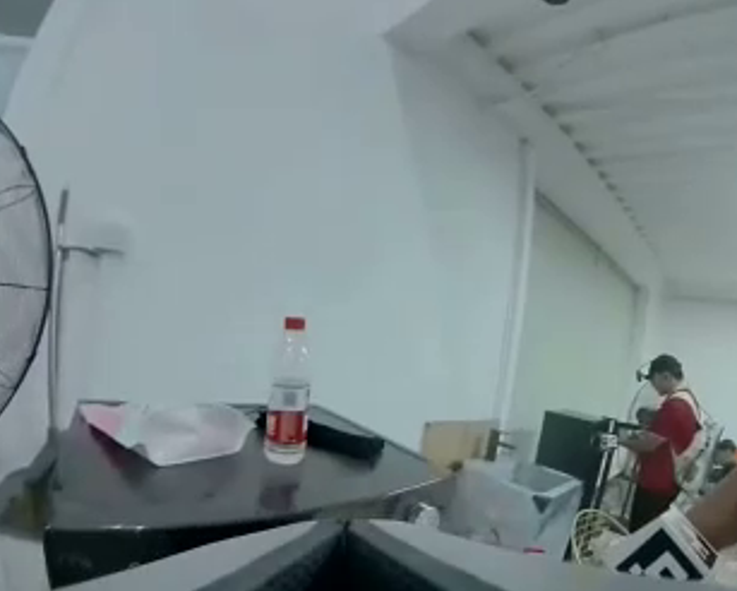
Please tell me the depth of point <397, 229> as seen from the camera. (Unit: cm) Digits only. 148.5
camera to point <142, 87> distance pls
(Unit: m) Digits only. 0.899
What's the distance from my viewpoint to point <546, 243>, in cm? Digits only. 256.6
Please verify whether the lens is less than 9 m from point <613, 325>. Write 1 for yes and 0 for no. 1
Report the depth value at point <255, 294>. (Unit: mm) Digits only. 1120
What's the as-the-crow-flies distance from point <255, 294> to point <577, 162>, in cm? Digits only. 253.5
